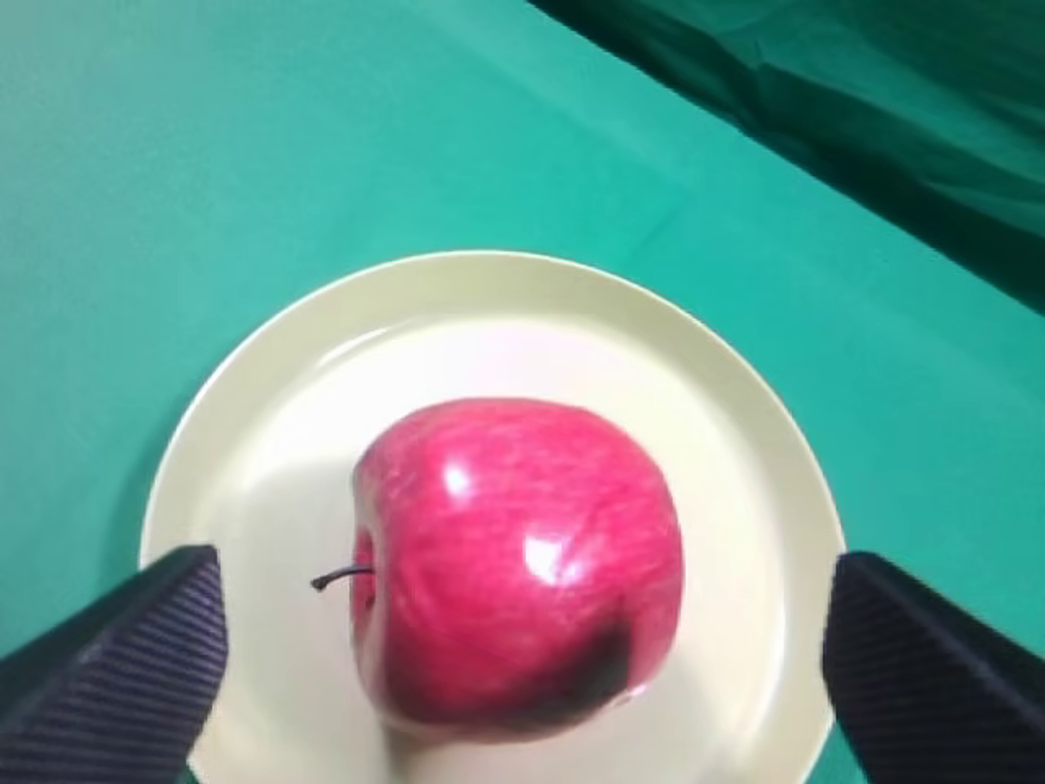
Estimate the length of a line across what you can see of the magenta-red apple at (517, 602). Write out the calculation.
Actual span ≈ 6.0 cm
Endpoints: (517, 399), (517, 739)
Span in pixels = 739 - 399 = 340 px
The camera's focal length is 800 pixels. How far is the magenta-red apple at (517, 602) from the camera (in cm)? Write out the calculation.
Distance = focal length * actual span / span in pixels = 800 * 6.0 / 340 = 14.1 cm
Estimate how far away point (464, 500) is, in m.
0.14
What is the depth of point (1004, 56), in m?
0.30
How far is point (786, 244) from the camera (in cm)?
31.6
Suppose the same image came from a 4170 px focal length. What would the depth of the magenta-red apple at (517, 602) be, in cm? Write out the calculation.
Distance = focal length * actual span / span in pixels = 4170 * 6.0 / 340 = 73.6 cm
